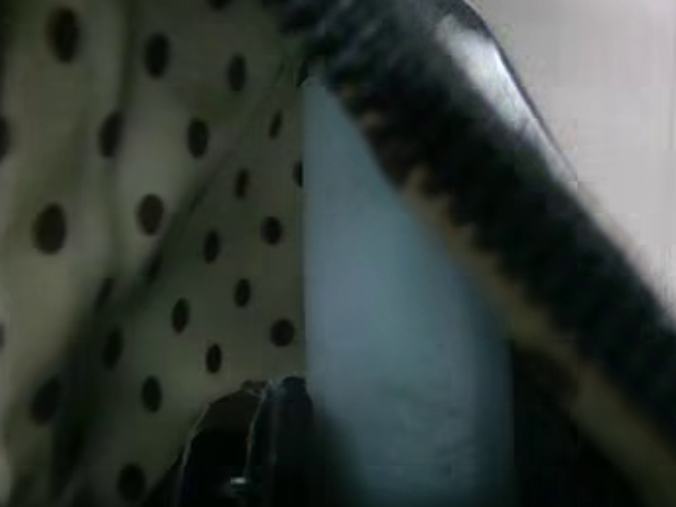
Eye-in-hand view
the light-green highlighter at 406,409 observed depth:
7.6 cm
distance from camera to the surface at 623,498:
6.8 cm
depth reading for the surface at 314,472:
7.5 cm
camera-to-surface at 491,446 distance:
7.5 cm
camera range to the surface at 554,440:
7.5 cm
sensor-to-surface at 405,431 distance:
7.6 cm
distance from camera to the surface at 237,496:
7.1 cm
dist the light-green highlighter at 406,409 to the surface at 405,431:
0.2 cm
